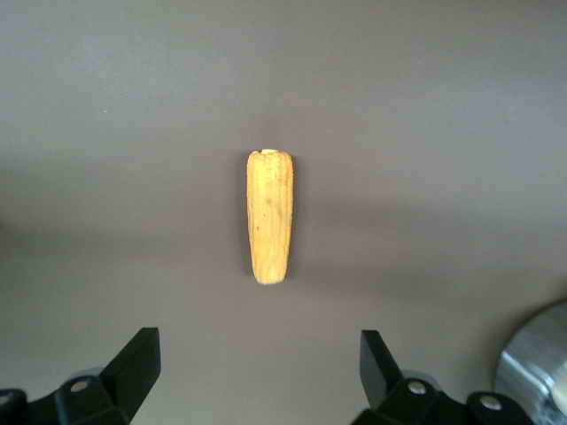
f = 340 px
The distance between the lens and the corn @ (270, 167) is 0.36 meters.
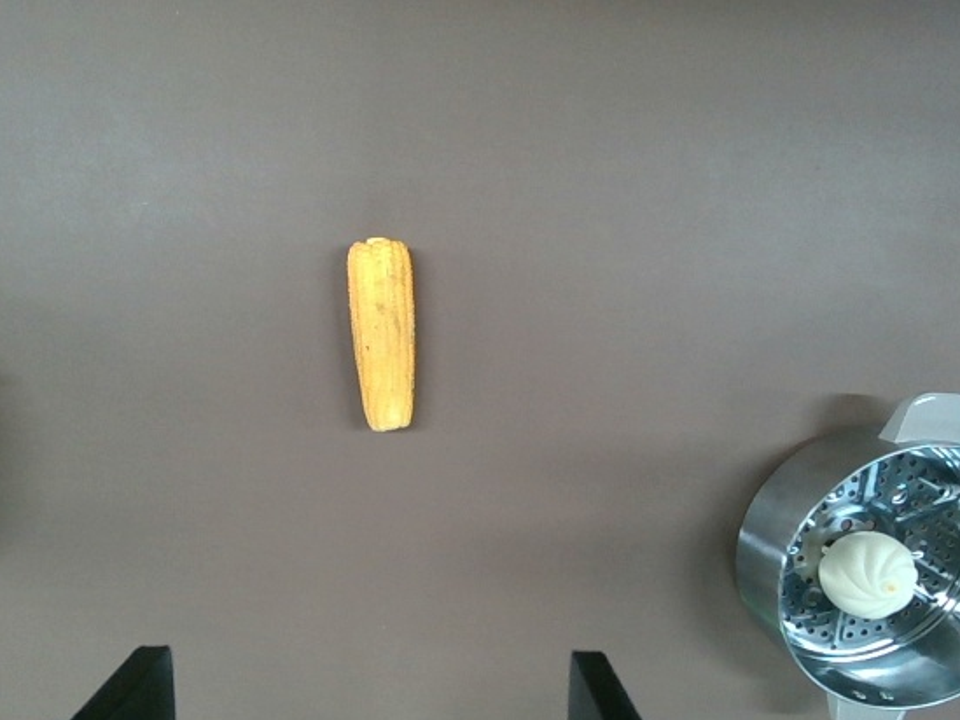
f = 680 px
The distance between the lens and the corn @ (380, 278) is 0.52 meters.
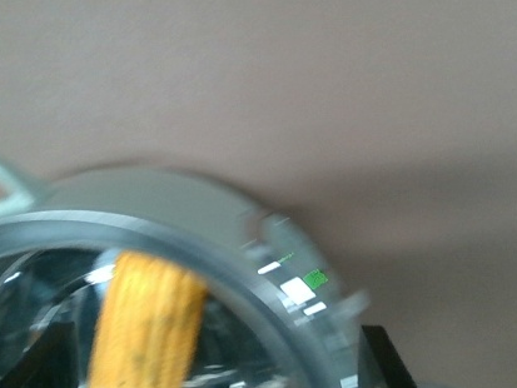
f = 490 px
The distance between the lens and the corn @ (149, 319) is 0.24 meters.
